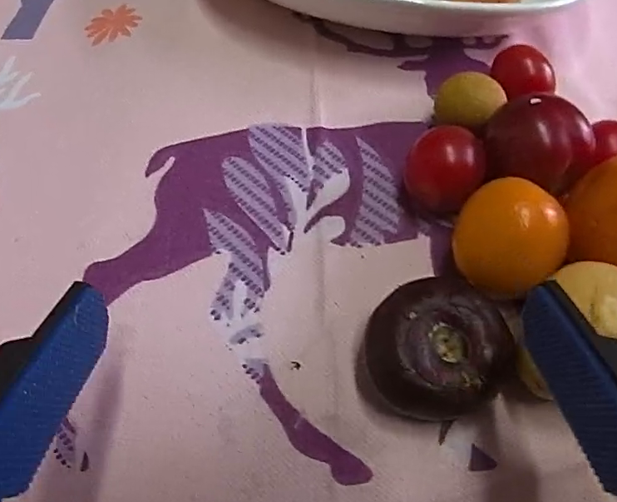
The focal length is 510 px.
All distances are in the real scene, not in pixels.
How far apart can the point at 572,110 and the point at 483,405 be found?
0.336 feet

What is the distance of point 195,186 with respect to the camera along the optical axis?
0.181 metres

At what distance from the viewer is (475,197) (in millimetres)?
147

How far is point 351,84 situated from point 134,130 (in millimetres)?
95

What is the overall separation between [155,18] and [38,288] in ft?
0.520

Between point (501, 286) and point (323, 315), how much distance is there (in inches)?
2.12

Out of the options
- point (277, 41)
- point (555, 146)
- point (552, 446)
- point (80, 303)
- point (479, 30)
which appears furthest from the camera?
point (277, 41)

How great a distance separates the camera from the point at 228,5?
24.4cm

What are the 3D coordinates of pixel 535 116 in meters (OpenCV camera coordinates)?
(0.076, -0.042, 0.154)

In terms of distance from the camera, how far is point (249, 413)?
0.453 ft

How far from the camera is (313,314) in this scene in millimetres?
155

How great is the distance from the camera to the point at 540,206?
13.9cm

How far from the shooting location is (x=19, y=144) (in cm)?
19.0

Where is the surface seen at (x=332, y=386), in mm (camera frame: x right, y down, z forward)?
(7, 39, 143)

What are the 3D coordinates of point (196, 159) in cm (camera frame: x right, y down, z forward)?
(-4.2, -3.4, 18.8)

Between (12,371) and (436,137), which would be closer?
(12,371)

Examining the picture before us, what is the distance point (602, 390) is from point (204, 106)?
0.179 metres

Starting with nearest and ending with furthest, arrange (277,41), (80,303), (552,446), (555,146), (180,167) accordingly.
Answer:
1. (80,303)
2. (552,446)
3. (555,146)
4. (180,167)
5. (277,41)

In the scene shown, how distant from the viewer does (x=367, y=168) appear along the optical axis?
0.188 m

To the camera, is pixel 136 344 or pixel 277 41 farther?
pixel 277 41

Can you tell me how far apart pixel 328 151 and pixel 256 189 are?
1.27 inches

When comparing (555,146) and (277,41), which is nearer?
(555,146)

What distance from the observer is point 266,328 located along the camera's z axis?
15.3 cm
